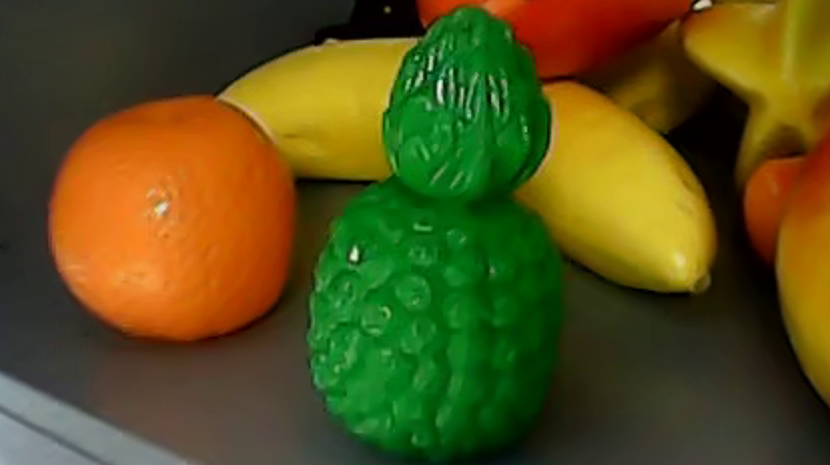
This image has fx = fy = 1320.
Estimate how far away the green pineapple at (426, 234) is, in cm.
20.9
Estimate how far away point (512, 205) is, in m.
0.203
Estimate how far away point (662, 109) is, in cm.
32.0
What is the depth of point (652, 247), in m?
0.262
